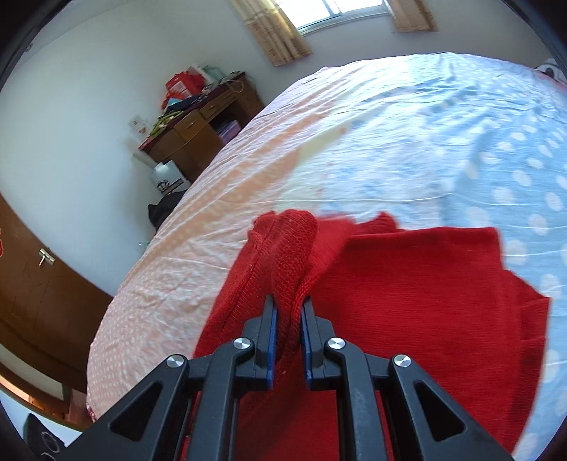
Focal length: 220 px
> Point (406,253) nearer to the lens than point (263,417)?
no
> quick check: the garment near (418,290) or point (317,112) closer to cam?
garment near (418,290)
> Determine the distance from the garment near (418,290) to point (263,417). (in inches) Roughly is fine. Digits only.
6
> Find how much deeper point (130,178) is than point (376,246) in this image. (in inches) Roughly is fine. Digits only.
50
> Is point (336,277) less than 10in away from where the picture was taken?
yes
> depth from camera for point (392,329)
(in inches) Roughly is fine. Digits only.
5
> So how far is point (130,178) from point (392,329) (inches)? Roughly is fine. Digits only.
79
